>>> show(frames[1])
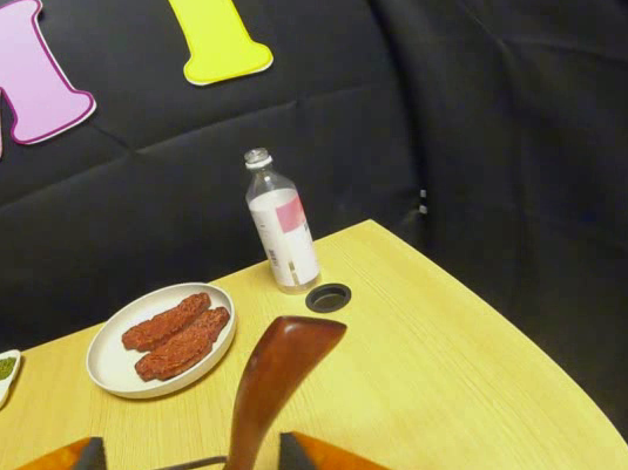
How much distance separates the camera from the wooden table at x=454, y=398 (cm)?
It's 27cm away.
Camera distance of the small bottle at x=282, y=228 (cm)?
The small bottle at x=282, y=228 sits about 41cm away.
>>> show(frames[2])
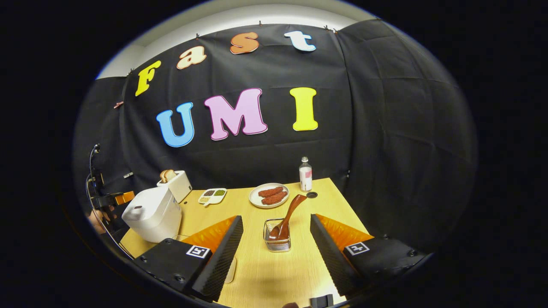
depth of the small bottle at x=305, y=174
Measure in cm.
61cm.
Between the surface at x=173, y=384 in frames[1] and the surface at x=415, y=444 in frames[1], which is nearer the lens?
The surface at x=415, y=444 in frames[1] is the nearer one.
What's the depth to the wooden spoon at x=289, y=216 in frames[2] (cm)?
About 37cm from the camera.
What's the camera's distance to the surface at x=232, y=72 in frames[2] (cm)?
It's about 66cm away.
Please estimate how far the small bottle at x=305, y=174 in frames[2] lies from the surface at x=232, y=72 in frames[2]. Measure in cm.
79cm
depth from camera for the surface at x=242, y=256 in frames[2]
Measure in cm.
I'd estimate 31cm.
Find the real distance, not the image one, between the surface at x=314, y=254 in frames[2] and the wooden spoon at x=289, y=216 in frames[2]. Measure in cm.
Estimated: 17cm.
